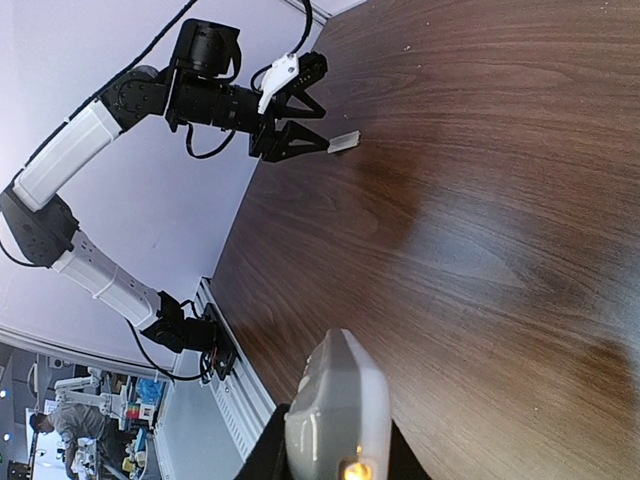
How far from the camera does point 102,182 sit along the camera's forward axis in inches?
24.25

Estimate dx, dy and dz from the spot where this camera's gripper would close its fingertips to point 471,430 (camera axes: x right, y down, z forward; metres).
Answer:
(0.111, 0.093, 0.122)

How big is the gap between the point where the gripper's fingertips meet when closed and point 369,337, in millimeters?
244

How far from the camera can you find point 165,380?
0.794 meters

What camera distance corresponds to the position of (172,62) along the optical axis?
1.052 feet

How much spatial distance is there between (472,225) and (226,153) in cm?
60.5

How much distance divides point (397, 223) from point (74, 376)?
1.443 metres

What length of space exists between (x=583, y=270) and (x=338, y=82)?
1.611ft

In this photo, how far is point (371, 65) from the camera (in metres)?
0.483

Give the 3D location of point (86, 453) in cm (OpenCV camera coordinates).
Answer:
(-239.6, 216.6, 233.7)

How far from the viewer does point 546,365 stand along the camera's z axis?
0.621 feet

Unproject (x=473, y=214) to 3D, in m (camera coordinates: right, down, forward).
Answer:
(0.130, -0.021, 0.276)

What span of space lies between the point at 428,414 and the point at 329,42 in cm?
69.9

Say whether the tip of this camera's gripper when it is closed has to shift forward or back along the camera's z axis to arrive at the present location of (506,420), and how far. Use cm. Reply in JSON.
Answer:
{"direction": "forward", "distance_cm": 10.4}

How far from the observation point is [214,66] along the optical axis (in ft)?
1.097

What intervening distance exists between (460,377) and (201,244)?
661 mm

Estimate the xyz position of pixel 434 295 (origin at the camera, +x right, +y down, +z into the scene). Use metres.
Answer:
(0.096, 0.050, 0.285)

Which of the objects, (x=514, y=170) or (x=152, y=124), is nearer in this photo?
(x=514, y=170)

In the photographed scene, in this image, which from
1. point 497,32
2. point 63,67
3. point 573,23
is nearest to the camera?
point 573,23

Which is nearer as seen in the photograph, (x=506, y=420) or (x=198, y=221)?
(x=506, y=420)

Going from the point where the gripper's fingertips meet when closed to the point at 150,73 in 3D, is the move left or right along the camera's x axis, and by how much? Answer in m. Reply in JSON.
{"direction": "left", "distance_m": 0.195}

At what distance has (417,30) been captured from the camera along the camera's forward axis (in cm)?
41.6

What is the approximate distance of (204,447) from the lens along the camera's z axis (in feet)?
1.789

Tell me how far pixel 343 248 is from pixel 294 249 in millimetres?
109

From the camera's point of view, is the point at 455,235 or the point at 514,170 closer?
the point at 514,170

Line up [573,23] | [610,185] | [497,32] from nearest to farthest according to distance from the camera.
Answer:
[610,185] → [573,23] → [497,32]

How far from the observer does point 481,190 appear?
0.276 metres
